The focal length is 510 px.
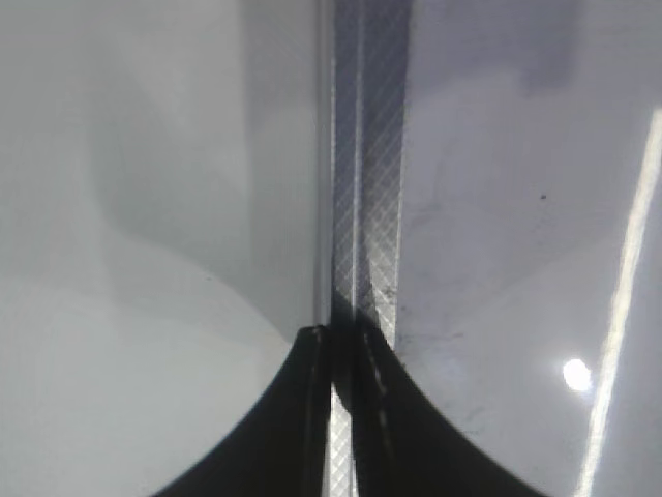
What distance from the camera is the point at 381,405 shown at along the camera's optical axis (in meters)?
0.084

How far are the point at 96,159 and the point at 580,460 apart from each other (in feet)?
0.528

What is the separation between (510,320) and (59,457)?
4.80 inches

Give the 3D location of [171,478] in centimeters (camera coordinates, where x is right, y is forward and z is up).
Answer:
(-4.3, 13.8, -6.7)

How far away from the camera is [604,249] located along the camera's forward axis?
13.7 centimetres

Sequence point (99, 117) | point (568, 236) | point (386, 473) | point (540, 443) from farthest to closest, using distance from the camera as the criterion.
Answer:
point (540, 443)
point (568, 236)
point (99, 117)
point (386, 473)

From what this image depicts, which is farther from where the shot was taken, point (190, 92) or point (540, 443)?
point (540, 443)

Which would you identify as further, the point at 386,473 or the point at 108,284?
the point at 108,284

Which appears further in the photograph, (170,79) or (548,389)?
(548,389)

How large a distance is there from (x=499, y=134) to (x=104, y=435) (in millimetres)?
122

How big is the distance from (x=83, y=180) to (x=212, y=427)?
71 millimetres

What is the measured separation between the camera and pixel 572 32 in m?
0.115

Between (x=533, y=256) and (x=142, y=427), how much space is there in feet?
0.361

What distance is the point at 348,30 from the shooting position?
10.5 cm

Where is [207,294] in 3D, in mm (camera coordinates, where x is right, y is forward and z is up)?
(-30, 123, -15)

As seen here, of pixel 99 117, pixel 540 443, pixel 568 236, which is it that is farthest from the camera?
pixel 540 443

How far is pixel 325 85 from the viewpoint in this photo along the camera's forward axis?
4.29 inches

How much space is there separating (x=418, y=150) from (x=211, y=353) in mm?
71

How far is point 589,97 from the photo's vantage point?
0.398ft

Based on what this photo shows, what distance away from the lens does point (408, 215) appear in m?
0.121

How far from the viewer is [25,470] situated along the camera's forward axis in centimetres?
12.9

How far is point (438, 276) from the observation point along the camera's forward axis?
0.129 meters

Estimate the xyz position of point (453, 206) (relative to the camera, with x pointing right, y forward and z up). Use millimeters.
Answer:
(30, 124, 6)
